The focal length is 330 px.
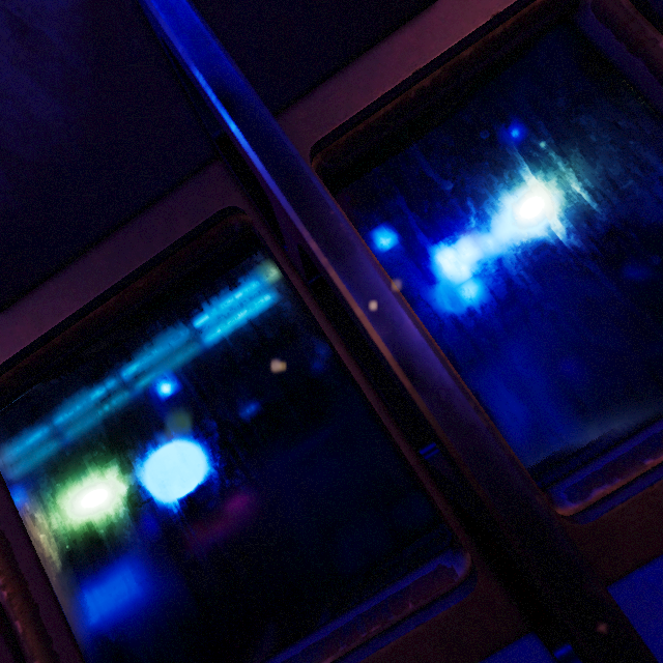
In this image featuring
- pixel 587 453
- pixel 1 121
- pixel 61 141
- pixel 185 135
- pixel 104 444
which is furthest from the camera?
pixel 104 444

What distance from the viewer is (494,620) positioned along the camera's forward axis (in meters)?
0.74

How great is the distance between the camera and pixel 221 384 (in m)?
1.05

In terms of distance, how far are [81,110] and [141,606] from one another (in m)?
1.35

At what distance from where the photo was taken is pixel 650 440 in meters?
0.83

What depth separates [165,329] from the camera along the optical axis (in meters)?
1.09

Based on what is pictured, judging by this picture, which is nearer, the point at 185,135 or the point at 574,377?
the point at 185,135

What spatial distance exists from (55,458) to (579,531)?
1508 mm

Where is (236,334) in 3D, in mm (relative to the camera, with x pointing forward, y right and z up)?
(1061, -303, -8)

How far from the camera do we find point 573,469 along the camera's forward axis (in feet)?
2.97

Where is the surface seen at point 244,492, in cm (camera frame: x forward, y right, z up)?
(101, -26, -49)

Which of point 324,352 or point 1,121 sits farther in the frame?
point 324,352

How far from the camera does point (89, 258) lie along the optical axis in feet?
3.12

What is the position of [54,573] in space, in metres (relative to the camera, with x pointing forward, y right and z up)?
(1.06, -0.89, -0.77)

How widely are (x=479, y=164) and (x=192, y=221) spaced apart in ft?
2.85

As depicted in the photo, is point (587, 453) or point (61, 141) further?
point (587, 453)

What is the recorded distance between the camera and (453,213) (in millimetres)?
1011

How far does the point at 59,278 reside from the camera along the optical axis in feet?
3.14

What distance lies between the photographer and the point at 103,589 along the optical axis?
1036 mm

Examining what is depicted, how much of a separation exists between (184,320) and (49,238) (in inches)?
15.7

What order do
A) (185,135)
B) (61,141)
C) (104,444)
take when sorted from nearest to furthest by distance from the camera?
(61,141), (185,135), (104,444)

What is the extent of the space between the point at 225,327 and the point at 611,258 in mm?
1163

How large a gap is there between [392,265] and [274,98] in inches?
21.8
